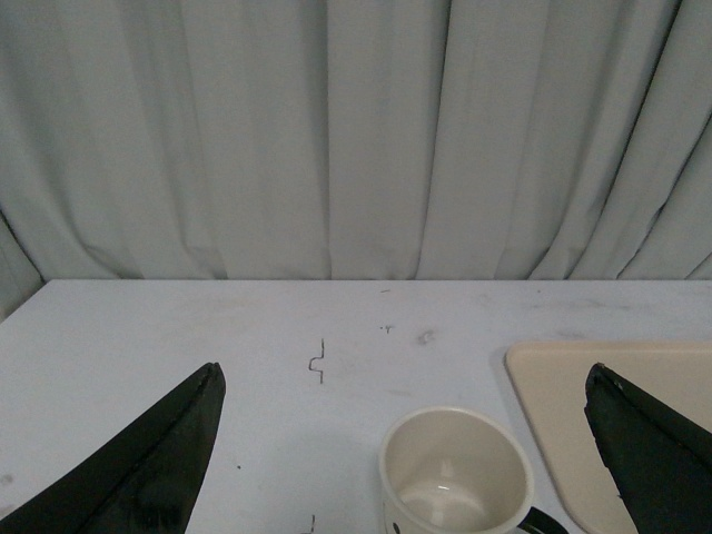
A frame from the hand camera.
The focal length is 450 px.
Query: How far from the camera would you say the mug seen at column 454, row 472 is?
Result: around 0.34 m
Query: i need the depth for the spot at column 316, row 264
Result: around 0.61 m
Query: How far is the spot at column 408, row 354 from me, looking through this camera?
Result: around 0.50 m
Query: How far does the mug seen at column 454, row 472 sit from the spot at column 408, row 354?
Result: around 0.17 m
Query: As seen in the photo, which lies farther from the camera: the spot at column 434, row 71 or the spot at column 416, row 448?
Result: the spot at column 434, row 71
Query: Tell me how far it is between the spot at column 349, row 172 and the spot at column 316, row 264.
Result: around 0.15 m
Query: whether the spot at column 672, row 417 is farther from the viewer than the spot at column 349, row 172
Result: no
